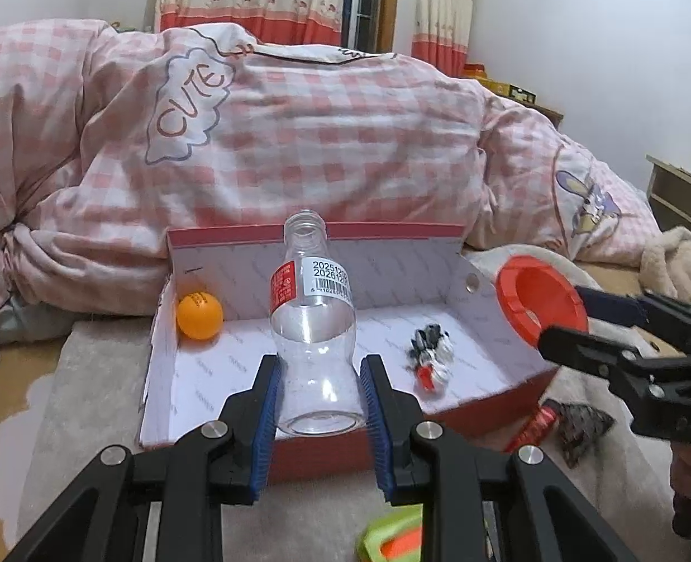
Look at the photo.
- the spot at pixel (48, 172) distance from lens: 23.9 centimeters
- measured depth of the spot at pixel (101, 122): 23.9 centimeters
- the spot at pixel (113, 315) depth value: 26.1 centimeters
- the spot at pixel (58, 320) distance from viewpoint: 23.8 centimeters
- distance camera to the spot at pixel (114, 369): 22.0 centimeters
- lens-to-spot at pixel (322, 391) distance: 10.2 centimeters
